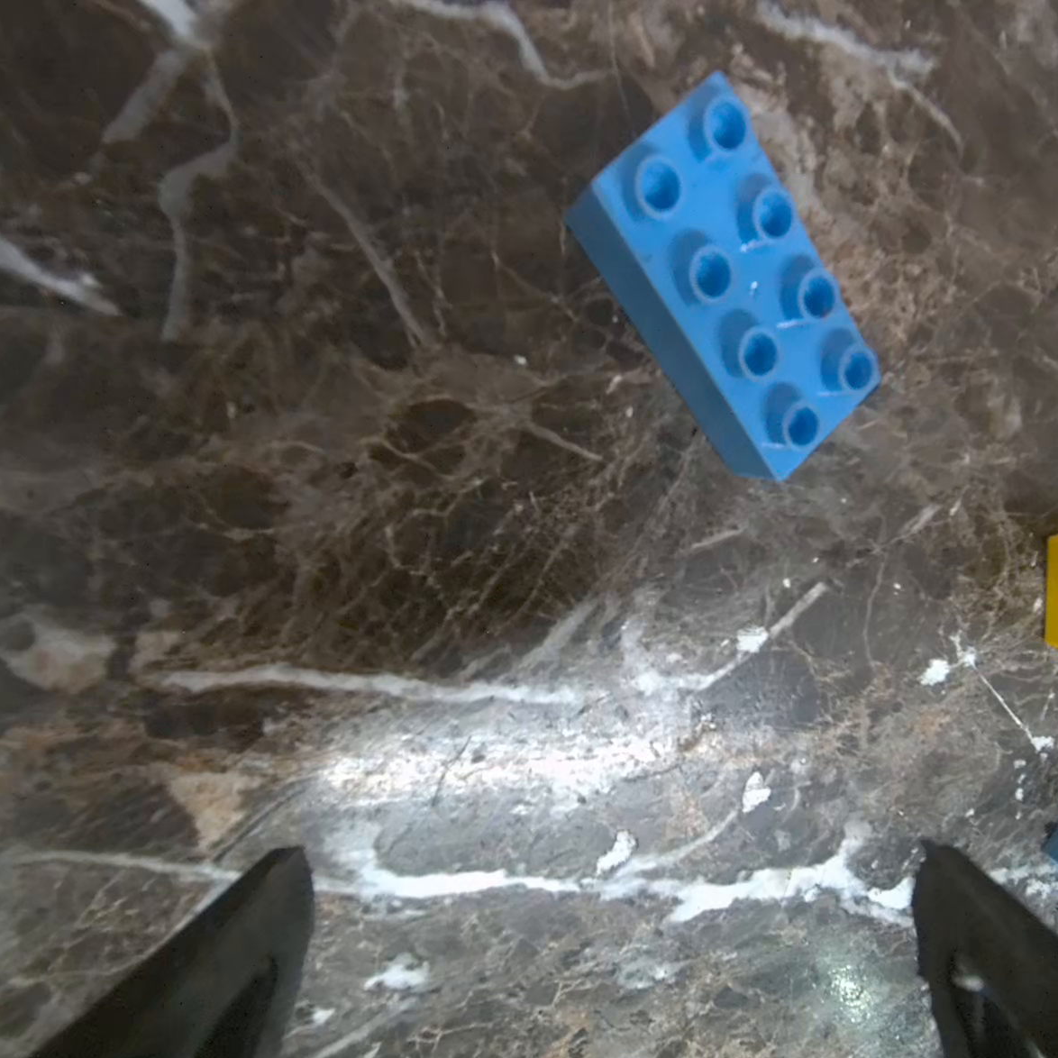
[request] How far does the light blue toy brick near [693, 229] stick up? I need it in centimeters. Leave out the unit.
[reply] 2.4
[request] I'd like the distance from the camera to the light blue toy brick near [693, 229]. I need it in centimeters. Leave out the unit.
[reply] 10.9
